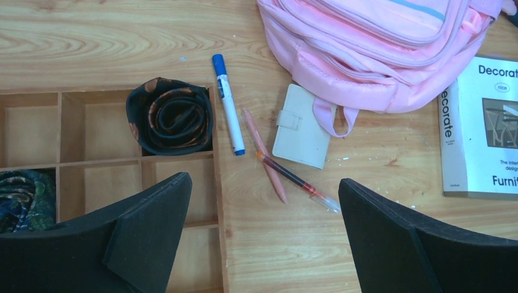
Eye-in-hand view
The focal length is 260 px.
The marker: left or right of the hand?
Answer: Left.
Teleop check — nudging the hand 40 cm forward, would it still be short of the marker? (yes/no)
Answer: No.
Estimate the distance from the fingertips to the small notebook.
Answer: About 21.7 cm.
